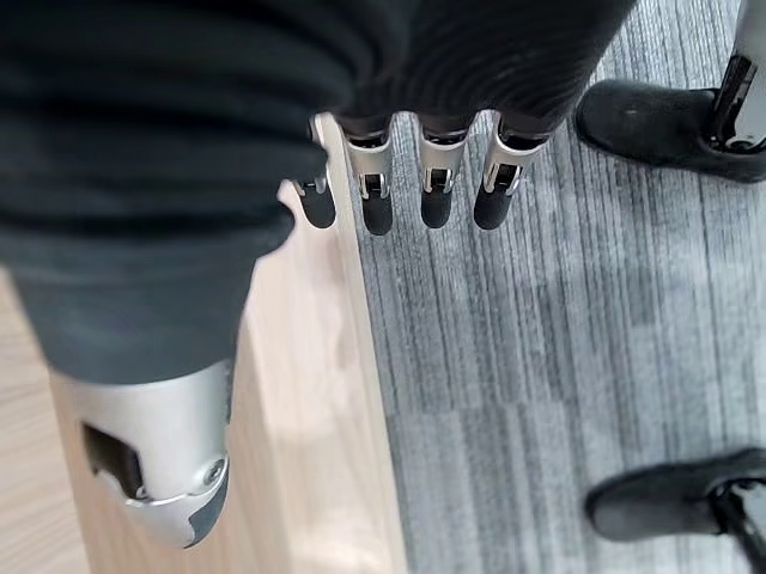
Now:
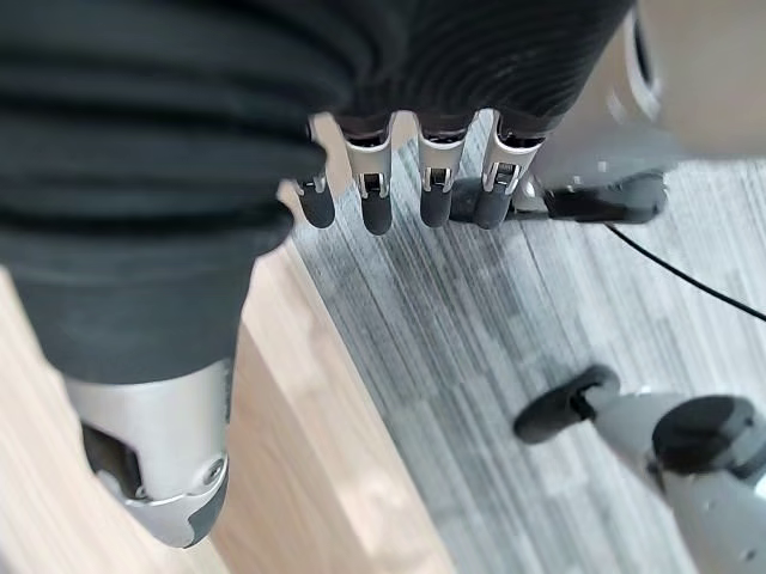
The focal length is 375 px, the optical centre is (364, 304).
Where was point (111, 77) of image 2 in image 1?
on the gripper
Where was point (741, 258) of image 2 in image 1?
out of view
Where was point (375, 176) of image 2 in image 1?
on the gripper
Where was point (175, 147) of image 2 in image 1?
on the gripper
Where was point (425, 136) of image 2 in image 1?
on the gripper
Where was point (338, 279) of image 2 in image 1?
hidden
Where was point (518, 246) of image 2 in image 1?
[686, 215]
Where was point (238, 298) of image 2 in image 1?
on the gripper
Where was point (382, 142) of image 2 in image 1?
on the gripper
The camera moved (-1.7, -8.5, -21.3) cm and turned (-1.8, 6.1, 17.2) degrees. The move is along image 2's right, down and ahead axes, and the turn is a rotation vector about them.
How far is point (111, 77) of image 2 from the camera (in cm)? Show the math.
In image 1: it moves with the camera, so can't triangulate
Depth ≈ 4.0 cm
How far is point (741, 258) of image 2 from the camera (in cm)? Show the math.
In image 1: out of view, so can't triangulate
Depth ≈ 58.8 cm
